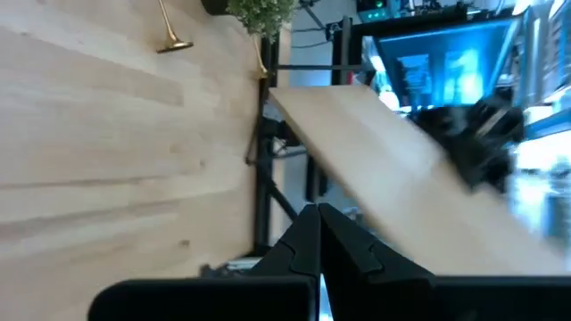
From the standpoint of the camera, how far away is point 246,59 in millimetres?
785

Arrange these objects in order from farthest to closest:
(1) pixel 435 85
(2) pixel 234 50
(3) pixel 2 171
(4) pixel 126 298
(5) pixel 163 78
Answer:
(1) pixel 435 85
(2) pixel 234 50
(5) pixel 163 78
(3) pixel 2 171
(4) pixel 126 298

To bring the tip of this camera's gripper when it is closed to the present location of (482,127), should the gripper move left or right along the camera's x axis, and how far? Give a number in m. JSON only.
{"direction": "right", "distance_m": 0.247}

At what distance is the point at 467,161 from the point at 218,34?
0.59 m

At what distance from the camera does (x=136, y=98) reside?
502 mm

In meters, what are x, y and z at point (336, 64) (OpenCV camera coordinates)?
(0.190, -0.383, 1.122)

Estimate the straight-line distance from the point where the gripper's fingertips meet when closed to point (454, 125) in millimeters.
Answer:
420

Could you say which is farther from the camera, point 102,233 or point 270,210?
point 270,210

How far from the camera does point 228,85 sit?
725mm

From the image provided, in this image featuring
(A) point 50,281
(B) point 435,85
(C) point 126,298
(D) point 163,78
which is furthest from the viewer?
(B) point 435,85

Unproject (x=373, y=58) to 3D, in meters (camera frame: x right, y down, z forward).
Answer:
(0.336, -0.411, 1.130)

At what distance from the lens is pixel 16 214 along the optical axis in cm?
36.6

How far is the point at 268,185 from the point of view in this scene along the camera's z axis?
847 mm

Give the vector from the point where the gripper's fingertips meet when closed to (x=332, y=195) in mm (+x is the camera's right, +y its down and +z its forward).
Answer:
(175, 117, 1094)

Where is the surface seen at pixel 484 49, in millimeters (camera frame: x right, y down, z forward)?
(673, -390, 980)

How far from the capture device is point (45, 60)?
1.256 ft

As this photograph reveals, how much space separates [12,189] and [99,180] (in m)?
0.11

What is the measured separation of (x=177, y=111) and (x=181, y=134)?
46 mm

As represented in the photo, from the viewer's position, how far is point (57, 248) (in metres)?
0.41

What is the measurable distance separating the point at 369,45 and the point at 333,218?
1145mm

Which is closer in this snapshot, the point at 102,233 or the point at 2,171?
the point at 2,171

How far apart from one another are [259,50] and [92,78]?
0.49m

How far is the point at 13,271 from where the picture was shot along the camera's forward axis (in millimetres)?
367

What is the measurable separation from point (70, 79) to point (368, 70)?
3.364ft

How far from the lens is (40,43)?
0.38 metres

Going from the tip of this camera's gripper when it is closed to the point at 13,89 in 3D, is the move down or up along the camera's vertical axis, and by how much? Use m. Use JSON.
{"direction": "up", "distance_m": 0.111}

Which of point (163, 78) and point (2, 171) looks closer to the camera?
point (2, 171)
